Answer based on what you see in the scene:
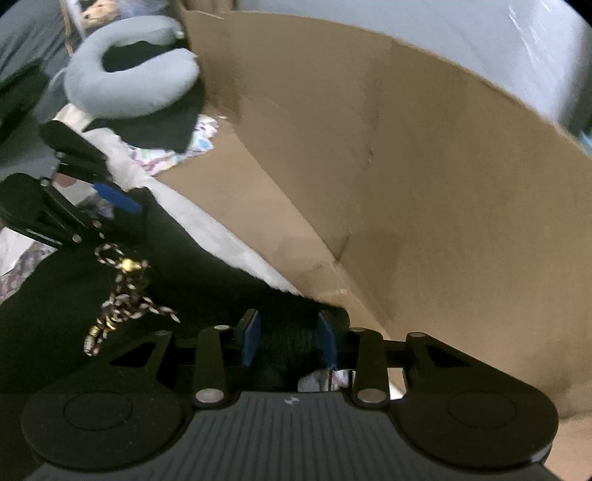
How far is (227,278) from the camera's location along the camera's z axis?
0.242 metres

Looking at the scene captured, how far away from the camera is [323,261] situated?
0.953ft

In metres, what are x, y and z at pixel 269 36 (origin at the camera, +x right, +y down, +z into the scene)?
(-0.024, -0.217, 0.217)

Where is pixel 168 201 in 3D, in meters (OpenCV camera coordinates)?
(-0.153, -0.059, 0.310)

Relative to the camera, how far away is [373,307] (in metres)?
0.250

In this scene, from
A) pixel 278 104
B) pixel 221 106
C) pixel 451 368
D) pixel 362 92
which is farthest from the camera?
pixel 221 106

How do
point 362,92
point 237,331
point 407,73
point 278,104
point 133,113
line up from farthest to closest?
point 133,113 > point 278,104 > point 362,92 > point 407,73 > point 237,331

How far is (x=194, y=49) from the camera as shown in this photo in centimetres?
37.0

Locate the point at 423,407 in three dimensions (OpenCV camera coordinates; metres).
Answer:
(0.029, 0.035, 0.049)

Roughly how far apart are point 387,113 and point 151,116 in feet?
1.246

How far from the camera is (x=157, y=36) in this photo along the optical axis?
35.9 cm

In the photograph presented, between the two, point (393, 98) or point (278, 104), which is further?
point (278, 104)

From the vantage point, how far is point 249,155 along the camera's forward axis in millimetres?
402

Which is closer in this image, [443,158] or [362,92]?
[443,158]

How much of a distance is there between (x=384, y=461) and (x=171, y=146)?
44.2cm

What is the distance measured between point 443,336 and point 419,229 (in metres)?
0.080

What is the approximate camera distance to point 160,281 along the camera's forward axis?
0.726ft

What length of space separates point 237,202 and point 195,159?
0.129m

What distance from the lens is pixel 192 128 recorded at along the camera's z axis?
39.3 centimetres

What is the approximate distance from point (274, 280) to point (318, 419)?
209mm

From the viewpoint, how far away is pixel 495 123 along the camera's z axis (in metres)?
0.087

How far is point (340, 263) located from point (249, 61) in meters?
0.264

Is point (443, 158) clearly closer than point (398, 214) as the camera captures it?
Yes
